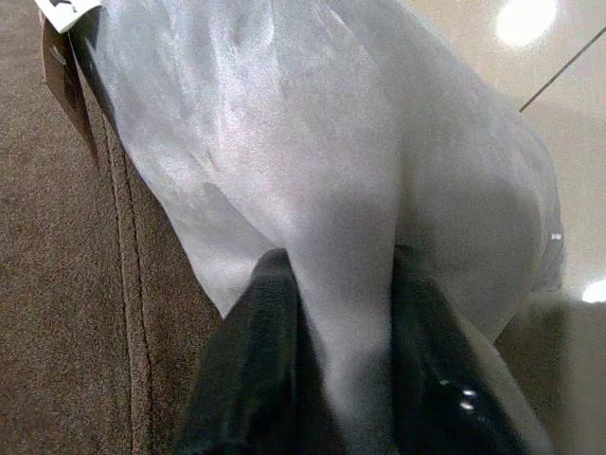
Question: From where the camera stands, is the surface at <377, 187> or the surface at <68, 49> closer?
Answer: The surface at <377, 187>.

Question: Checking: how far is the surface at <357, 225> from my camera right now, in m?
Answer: Approximately 0.074 m.

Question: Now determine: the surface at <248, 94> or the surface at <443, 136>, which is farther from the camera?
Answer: The surface at <443, 136>.

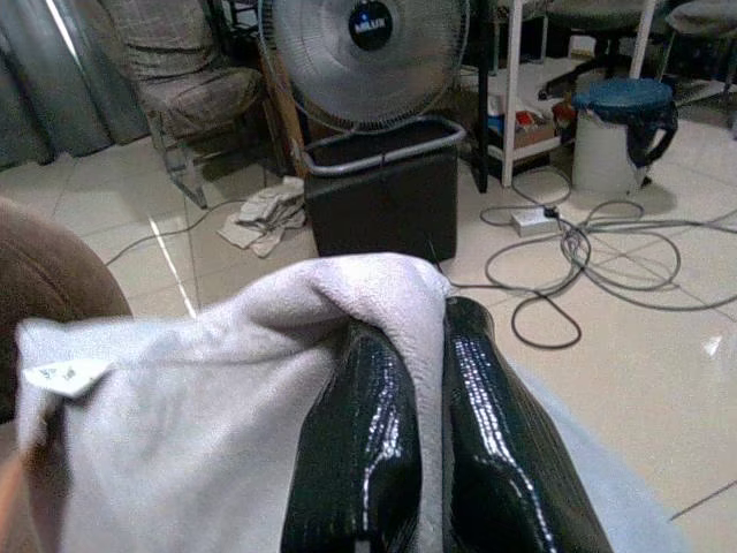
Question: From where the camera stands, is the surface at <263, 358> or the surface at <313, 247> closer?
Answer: The surface at <263, 358>.

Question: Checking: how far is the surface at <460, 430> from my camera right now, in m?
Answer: Approximately 0.062 m.

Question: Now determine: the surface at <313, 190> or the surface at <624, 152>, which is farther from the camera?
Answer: The surface at <624, 152>.

